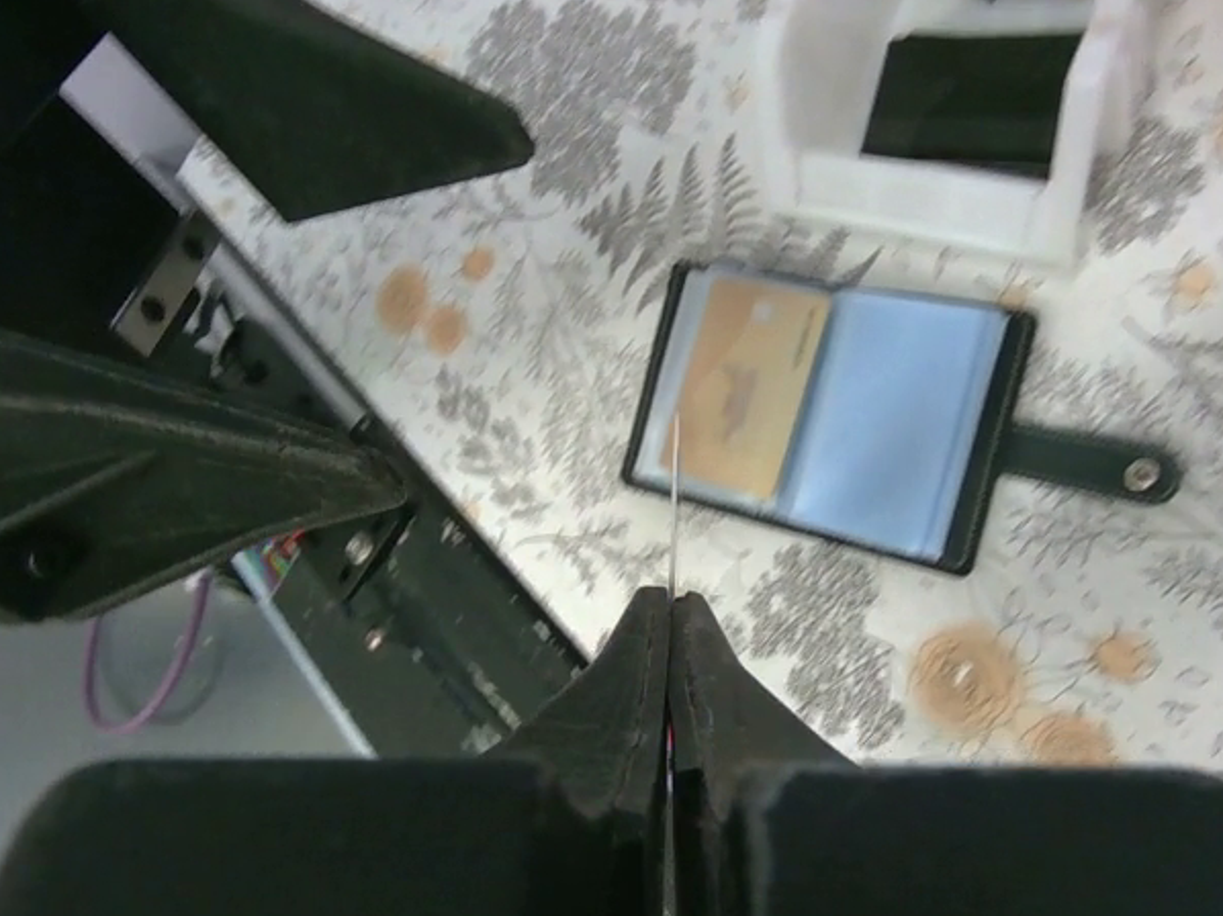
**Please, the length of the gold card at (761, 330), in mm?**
86 mm

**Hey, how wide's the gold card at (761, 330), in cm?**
5.2 cm

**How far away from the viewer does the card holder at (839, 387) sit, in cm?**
35.2 cm

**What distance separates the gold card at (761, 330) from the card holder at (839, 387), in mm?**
43 mm

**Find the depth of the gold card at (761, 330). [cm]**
36.9 cm

